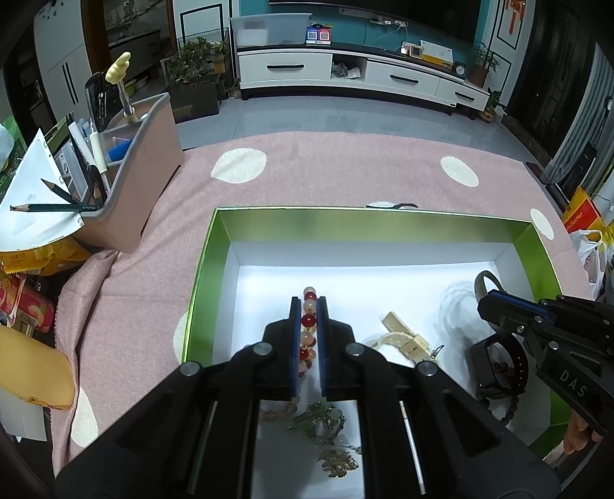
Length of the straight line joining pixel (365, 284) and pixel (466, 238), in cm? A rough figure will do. My estimate is 10 centimetres.
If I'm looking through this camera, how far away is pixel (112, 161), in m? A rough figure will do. Roughly 0.19 metres from the viewpoint.
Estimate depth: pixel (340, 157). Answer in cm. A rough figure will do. Pixel (340, 157) sits about 29 centimetres away.
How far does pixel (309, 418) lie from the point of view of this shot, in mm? About 127 millimetres.
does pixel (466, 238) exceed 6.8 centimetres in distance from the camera yes
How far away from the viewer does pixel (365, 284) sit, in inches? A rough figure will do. 7 inches from the camera.
